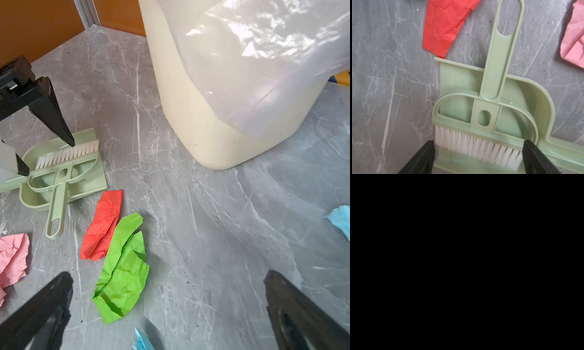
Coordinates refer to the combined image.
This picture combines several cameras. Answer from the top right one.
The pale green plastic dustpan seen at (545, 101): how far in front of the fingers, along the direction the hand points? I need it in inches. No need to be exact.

Still 1 inch.

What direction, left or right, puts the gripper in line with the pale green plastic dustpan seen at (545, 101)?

I'm going with right.

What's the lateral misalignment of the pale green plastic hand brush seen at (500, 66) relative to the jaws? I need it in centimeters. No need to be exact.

2 centimeters right or so.

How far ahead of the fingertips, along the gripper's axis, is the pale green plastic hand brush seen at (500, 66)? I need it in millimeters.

32 millimeters ahead.

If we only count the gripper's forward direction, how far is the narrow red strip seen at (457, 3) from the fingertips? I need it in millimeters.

Around 60 millimeters to go.

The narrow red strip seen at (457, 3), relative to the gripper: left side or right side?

Looks like left.

